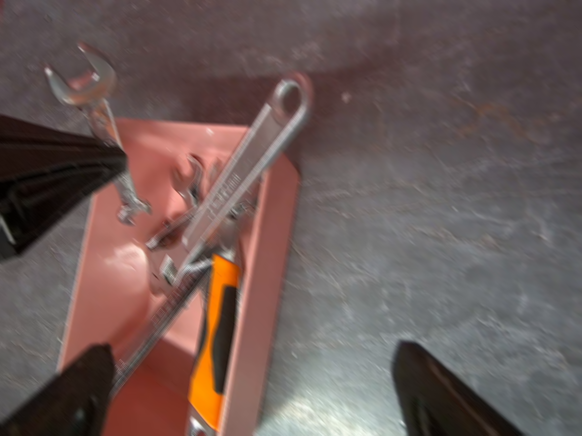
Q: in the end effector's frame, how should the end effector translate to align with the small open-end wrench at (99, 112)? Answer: Left 9 cm; up 4 cm.
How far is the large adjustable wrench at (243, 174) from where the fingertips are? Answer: Around 12 cm.
